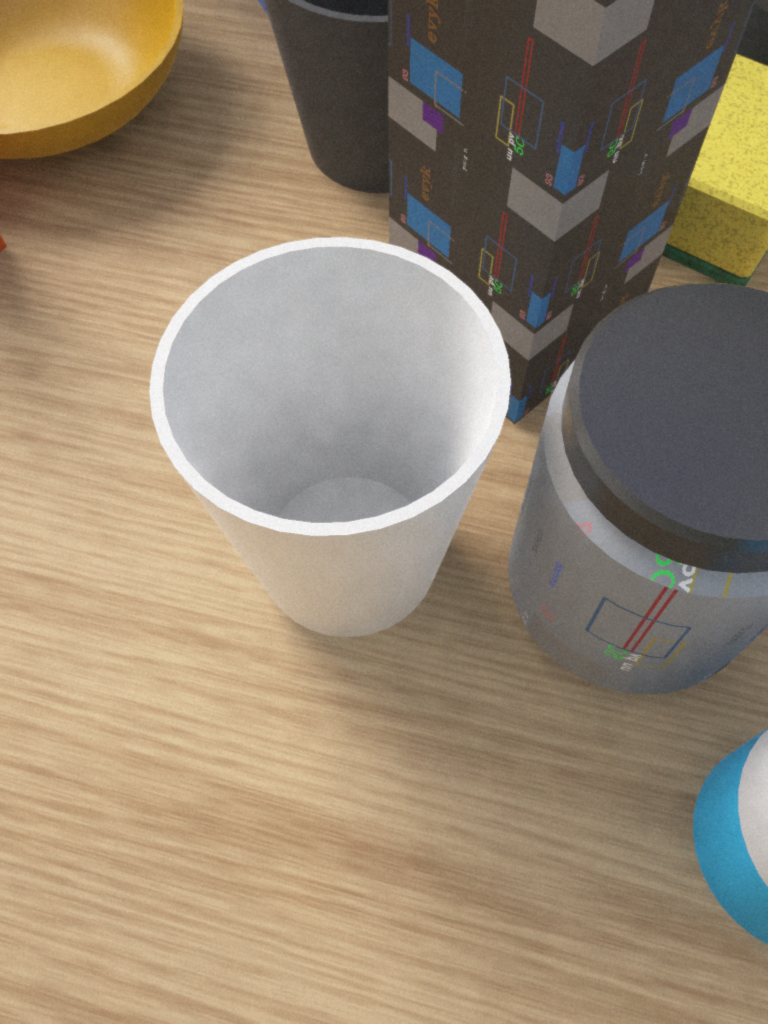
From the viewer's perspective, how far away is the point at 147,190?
1.269ft

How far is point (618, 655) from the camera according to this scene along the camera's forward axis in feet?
0.843

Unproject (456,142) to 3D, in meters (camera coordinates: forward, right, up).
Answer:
(0.255, 0.020, 0.102)

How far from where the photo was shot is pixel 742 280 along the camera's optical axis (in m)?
0.355

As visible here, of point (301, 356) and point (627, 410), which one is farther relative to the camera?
point (301, 356)

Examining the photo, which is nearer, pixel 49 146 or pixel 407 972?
pixel 407 972

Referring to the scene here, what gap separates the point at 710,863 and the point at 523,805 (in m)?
0.053

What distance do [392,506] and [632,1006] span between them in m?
0.163

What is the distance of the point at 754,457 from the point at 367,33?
7.82 inches

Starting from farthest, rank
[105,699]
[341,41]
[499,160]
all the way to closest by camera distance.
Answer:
[341,41]
[105,699]
[499,160]

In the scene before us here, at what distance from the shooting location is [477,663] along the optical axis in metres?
0.293

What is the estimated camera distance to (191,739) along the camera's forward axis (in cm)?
28.3

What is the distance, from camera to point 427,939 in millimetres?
257

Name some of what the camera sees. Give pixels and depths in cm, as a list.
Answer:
- jar (652, 494): 20.0 cm

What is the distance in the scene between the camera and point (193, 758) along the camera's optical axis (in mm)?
280

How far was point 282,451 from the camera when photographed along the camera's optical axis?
29.4cm

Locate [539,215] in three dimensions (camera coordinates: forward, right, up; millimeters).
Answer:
(248, 42, 80)

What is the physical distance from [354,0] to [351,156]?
69 millimetres
